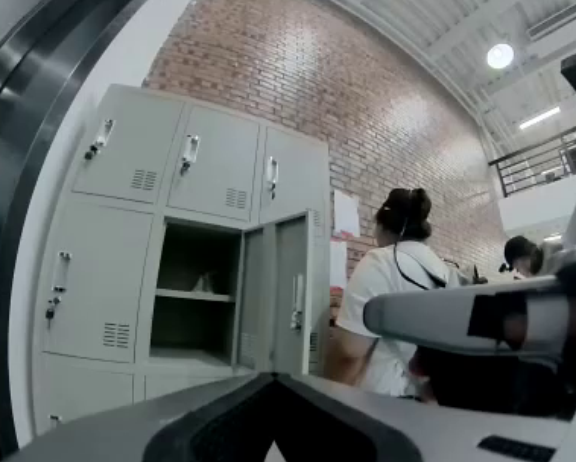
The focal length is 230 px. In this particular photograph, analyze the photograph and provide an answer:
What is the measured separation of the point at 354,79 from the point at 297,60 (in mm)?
707

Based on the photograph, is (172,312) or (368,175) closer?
(172,312)

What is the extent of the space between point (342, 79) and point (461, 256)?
2.33m

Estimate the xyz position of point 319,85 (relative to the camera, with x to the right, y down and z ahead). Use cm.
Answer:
(27.9, -124.0, 184.4)

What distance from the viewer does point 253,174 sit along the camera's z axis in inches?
31.08

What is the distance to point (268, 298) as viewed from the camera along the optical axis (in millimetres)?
563

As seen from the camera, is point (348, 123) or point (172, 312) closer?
point (172, 312)

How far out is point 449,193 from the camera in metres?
2.62

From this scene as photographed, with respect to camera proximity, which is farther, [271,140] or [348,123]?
[348,123]

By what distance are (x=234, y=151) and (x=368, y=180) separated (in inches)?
51.75

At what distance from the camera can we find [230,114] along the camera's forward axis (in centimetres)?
81.7

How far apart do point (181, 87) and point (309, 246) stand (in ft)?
4.29

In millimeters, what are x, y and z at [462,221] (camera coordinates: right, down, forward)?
(2283, -198, 2669)

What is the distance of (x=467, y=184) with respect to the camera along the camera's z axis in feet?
10.27

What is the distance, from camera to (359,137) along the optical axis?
189.8 centimetres

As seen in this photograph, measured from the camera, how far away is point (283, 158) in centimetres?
87.4

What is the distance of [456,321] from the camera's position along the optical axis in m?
0.08
